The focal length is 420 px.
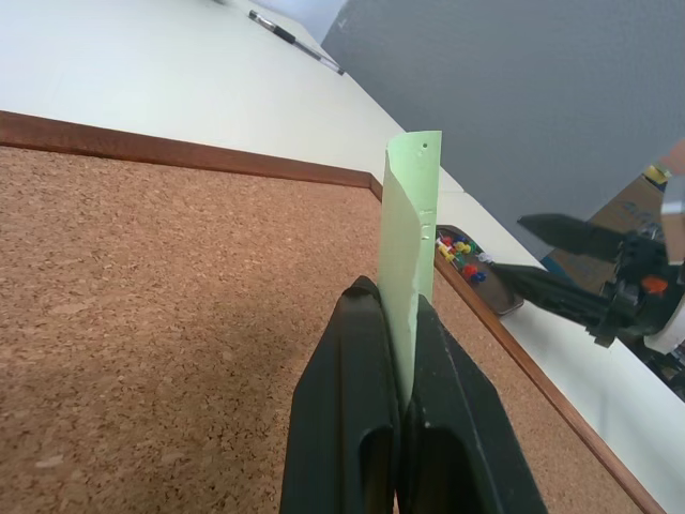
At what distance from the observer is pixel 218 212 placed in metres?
0.185

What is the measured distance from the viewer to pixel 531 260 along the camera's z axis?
486 mm

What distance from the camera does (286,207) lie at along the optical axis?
224 millimetres

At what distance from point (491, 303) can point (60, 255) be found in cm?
25.8

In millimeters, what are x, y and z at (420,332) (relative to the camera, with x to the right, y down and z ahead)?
(13, 13, 72)

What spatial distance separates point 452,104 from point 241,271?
24.09 inches

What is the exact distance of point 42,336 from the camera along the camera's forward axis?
0.344ft

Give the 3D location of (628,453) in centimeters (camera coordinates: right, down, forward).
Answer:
(19.0, 12.9, 27.5)

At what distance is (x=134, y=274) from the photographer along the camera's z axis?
135mm

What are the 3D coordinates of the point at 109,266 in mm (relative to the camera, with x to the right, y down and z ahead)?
(-74, 2, 132)

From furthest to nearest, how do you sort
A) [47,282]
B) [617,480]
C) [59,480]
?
[617,480]
[47,282]
[59,480]

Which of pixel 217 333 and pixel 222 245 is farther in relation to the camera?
pixel 222 245

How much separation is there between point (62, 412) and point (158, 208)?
0.290ft

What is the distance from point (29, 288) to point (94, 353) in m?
0.026

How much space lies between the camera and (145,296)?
0.431 ft

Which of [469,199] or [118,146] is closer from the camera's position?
[118,146]

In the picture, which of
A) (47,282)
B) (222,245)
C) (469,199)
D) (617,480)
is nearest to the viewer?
(47,282)

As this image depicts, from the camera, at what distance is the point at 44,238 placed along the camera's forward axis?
0.125 metres

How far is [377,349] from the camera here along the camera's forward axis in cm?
6.8

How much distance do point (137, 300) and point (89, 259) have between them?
0.065 ft

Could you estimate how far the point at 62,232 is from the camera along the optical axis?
0.130 m

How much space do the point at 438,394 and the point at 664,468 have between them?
0.339m

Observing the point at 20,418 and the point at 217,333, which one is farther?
the point at 217,333
